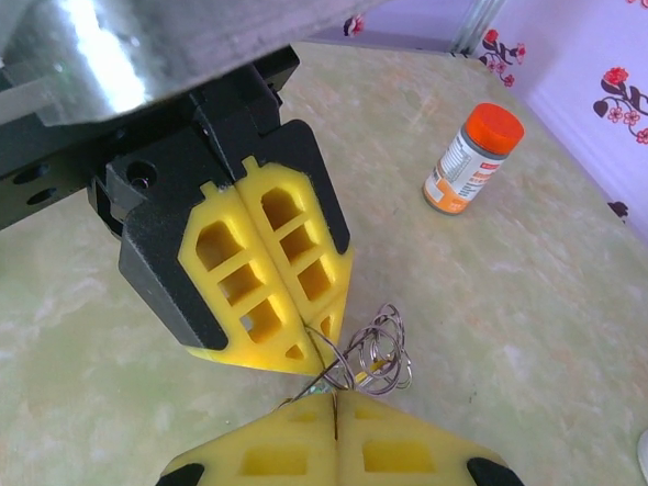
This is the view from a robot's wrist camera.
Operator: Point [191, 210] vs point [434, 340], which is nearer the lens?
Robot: That would be point [191, 210].
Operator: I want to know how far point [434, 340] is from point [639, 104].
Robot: Looks like 464 millimeters.
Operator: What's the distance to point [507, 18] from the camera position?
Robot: It's roughly 722 millimeters from the lens.
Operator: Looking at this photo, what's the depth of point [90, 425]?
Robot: Approximately 248 millimeters.
